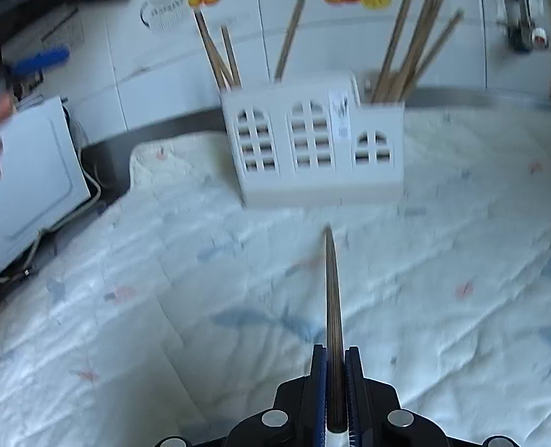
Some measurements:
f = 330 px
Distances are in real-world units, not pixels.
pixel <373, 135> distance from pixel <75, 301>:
352 millimetres
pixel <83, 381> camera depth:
194 millimetres
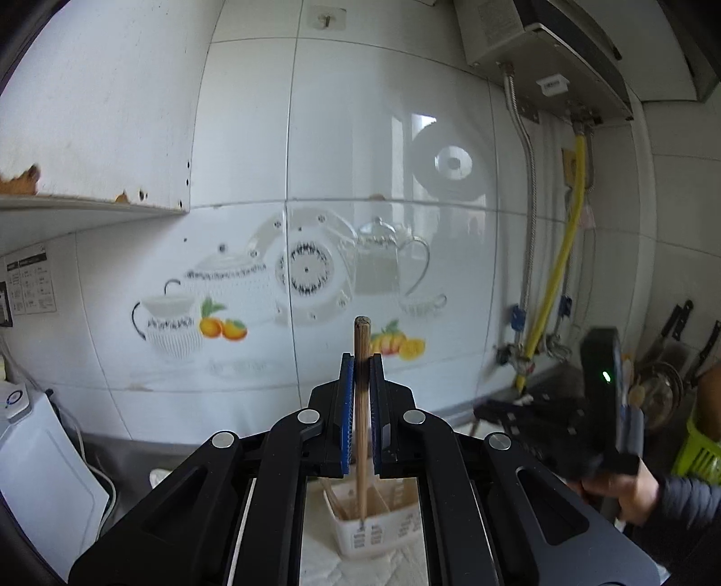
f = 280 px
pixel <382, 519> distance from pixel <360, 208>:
384 millimetres
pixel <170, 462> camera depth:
315 millimetres
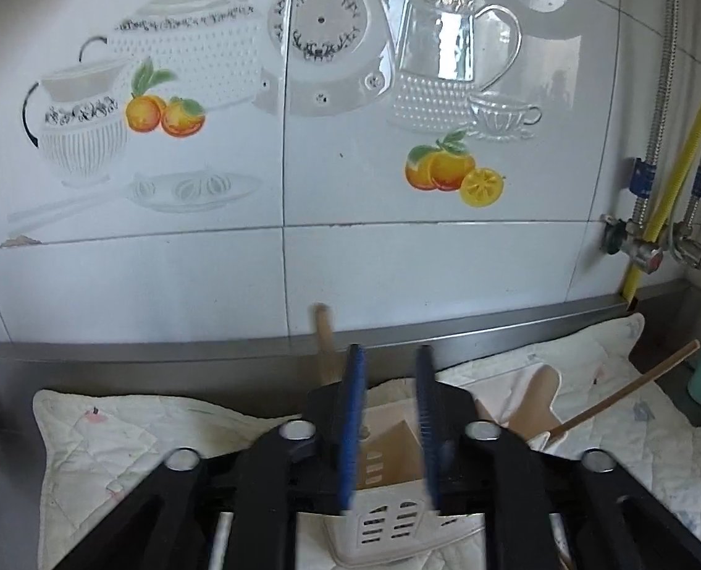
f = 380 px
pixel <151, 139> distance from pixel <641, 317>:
619 millimetres
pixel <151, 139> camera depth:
245 millimetres
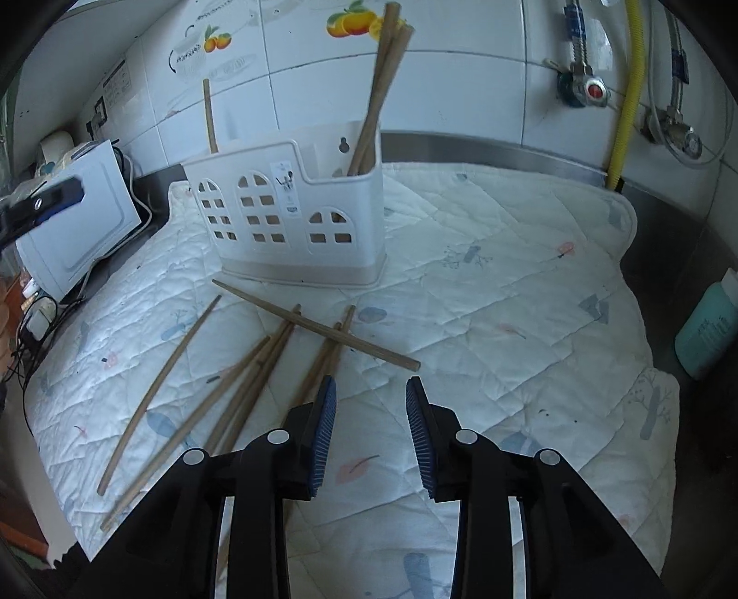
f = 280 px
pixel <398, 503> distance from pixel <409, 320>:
142 millimetres
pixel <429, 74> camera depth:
232 millimetres
